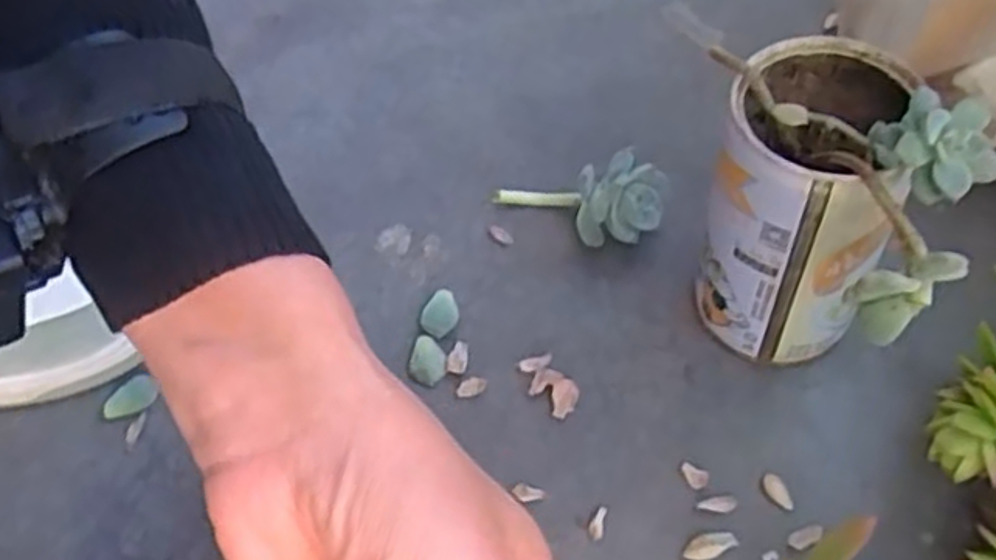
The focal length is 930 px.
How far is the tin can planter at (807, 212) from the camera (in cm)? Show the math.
Edges: (827, 35), (778, 364)
Real span ≈ 12.7 cm
Span in pixels = √((827 - 778)² + (364 - 35)²) = 333 px
Depth = focal length × real span / span in pixels = 930 × 12.7 / 333 = 35.5 cm
